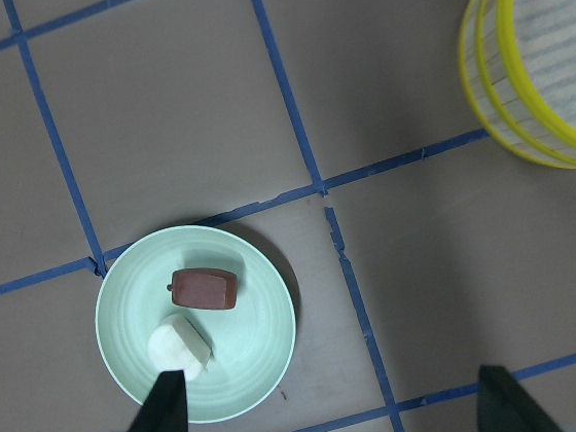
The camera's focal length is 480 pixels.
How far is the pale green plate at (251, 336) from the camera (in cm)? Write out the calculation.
Physical size: about 19.6 cm
Opposite edges: (100, 287), (290, 357)
Size in pixels = sqrt((290 - 100)^2 + (357 - 287)^2) = 202 px
Depth = focal length * physical size / size in pixels = 480 * 19.6 / 202 = 46.6 cm
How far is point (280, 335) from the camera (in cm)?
46.6
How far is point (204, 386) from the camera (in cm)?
48.6
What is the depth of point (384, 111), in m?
0.46
